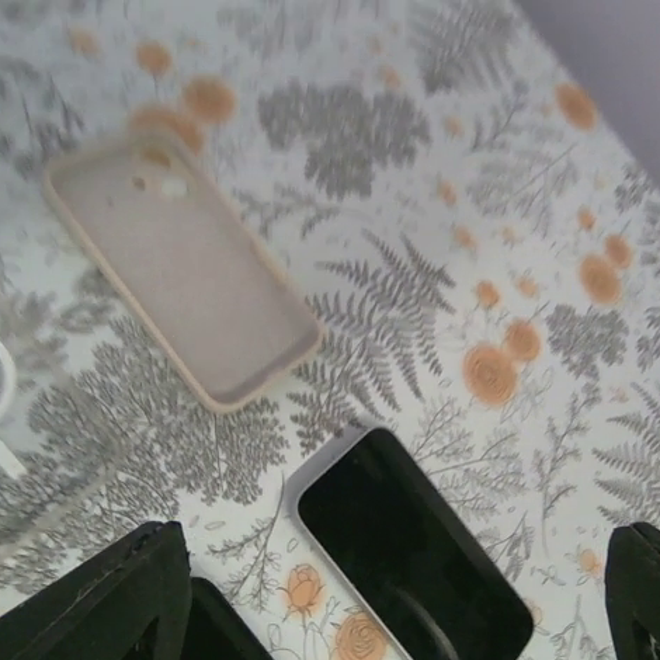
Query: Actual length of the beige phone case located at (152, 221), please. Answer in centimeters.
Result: 15.4 cm
